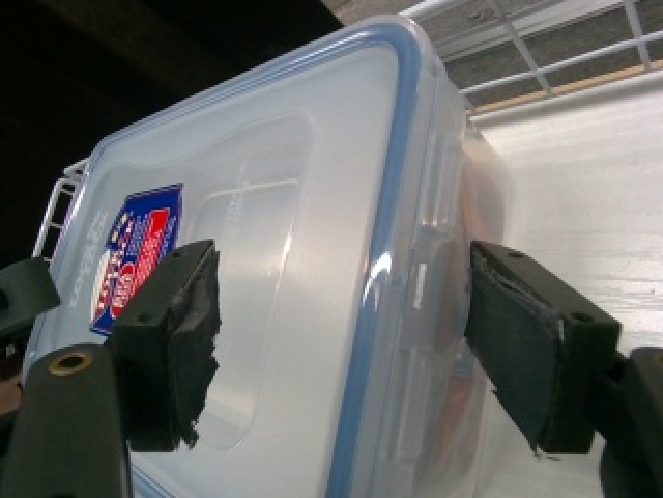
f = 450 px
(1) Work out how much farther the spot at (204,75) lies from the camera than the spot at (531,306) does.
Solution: 52.3 inches
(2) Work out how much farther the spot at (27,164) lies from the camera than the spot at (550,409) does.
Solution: 38.2 inches
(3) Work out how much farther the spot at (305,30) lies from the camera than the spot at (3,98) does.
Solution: 12.0 inches
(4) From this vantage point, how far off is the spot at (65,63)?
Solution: 45.0 inches
